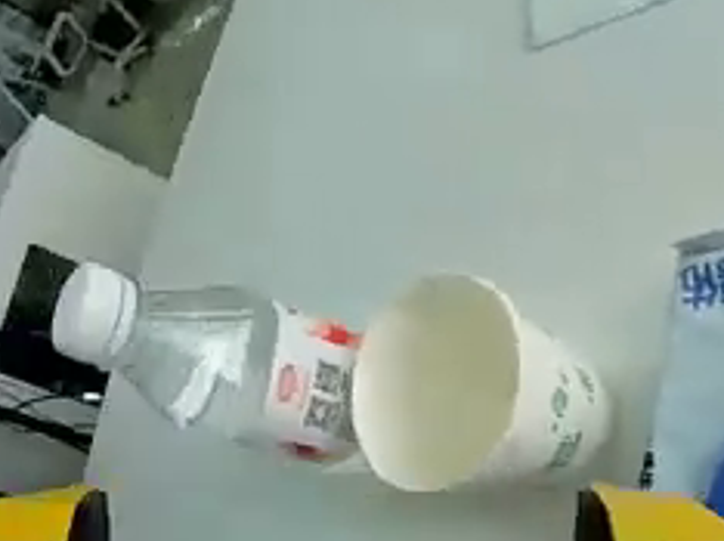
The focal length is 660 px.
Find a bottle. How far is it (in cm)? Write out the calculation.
Pixel: (227, 363)
Edge pixels: (194, 424), (230, 290)
Span in pixels = √((230 - 194)² + (424 - 290)²) = 139 px
Physical span ≈ 5.0 cm
Depth = focal length × physical span / span in pixels = 660 × 5.0 / 139 = 23.7 cm
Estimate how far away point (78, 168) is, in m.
1.97
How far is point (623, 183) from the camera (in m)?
0.28
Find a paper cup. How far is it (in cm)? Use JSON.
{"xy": [474, 397], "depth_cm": 20.1}
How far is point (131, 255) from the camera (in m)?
2.05
